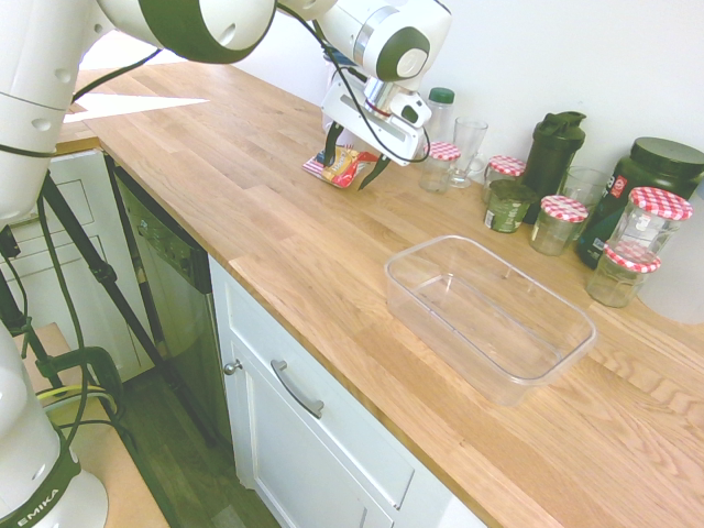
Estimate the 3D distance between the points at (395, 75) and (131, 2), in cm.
42.3
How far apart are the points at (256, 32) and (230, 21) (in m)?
0.03
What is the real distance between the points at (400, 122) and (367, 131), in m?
0.07
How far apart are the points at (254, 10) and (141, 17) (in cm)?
7.7
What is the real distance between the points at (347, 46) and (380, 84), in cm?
9.8
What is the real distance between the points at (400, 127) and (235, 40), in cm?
49.5
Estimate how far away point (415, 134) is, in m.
0.75
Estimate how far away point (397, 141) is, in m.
0.78
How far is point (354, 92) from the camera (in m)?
0.77
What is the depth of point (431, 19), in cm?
63.9
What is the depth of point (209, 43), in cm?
29.0
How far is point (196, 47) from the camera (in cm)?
29.1
